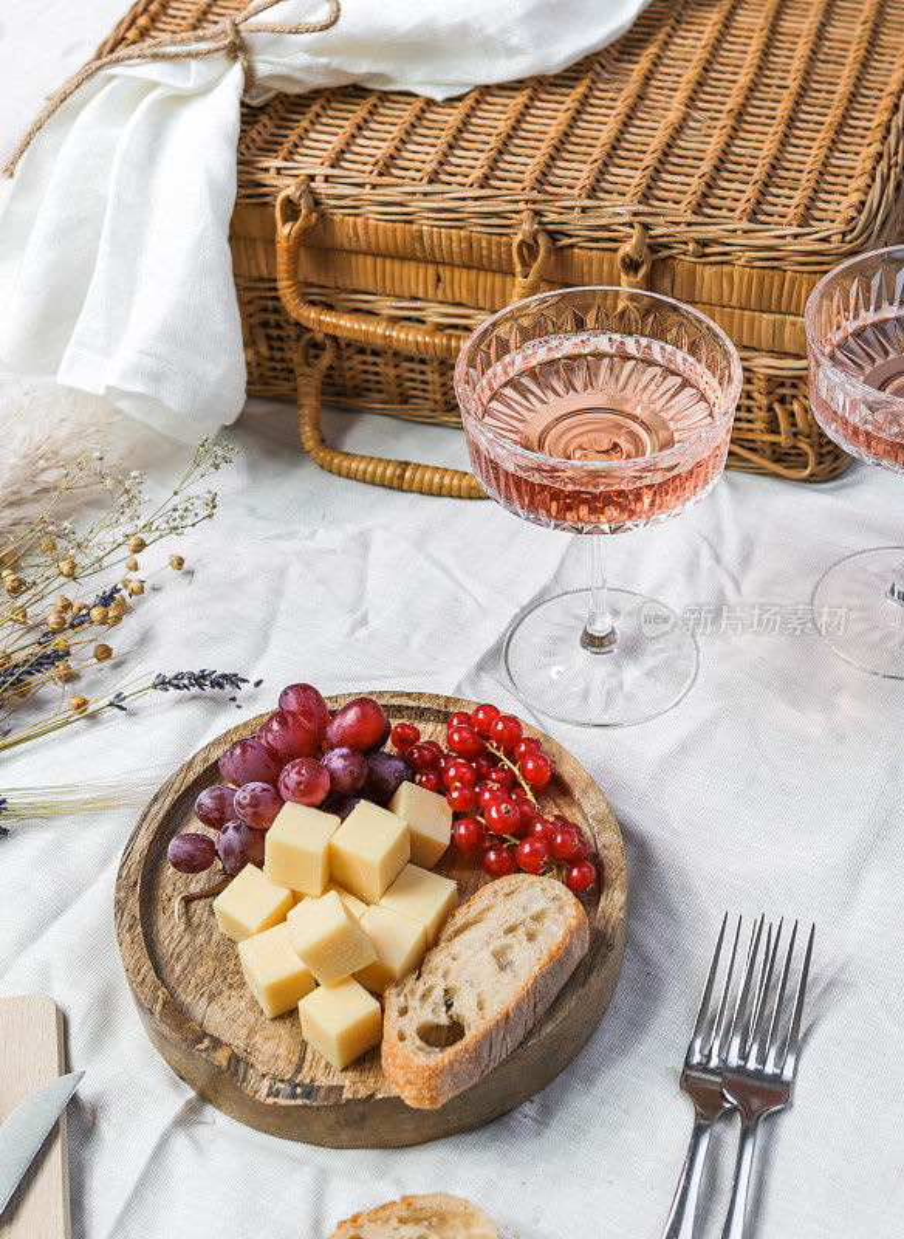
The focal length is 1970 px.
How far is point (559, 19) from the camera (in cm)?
88.9
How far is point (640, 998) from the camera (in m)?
0.68
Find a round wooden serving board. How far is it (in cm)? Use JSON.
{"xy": [274, 1050], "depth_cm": 64.3}
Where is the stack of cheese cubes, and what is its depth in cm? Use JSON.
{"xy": [341, 914], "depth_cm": 62.6}
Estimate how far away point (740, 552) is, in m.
0.86
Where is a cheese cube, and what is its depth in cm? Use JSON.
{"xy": [369, 851], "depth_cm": 65.2}
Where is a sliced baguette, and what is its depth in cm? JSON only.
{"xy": [482, 985], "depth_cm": 63.2}
